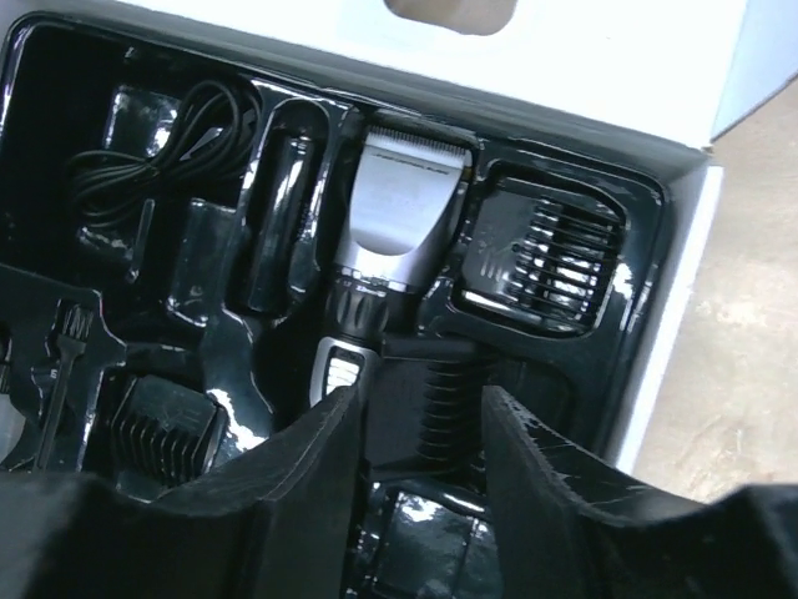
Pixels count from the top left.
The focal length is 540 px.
> The black comb attachment near column 168, row 423 sideways from the fingers: how far?
a) right: 9.8 cm
b) left: 9.8 cm
b
> Quick one: fingertip distance to the black-and-silver clipper?
a) 7.4 cm
b) 1.9 cm
c) 14.7 cm
d) 3.8 cm
a
> In the approach direction, what's the distance between the fingertips and the black comb attachment near column 168, row 423?
a) 4.1 cm
b) 2.8 cm
c) 6.0 cm
b
